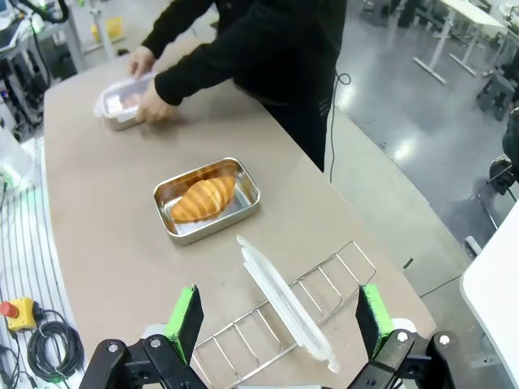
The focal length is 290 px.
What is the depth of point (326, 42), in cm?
61.1
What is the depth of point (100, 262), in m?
0.507
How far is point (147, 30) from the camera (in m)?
2.824
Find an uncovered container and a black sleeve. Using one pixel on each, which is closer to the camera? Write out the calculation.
Uncovered container: at (170, 190), depth: about 56.3 cm
Black sleeve: at (272, 23), depth: about 50.7 cm
Depths: 50.7 < 56.3
Closer to the camera: black sleeve
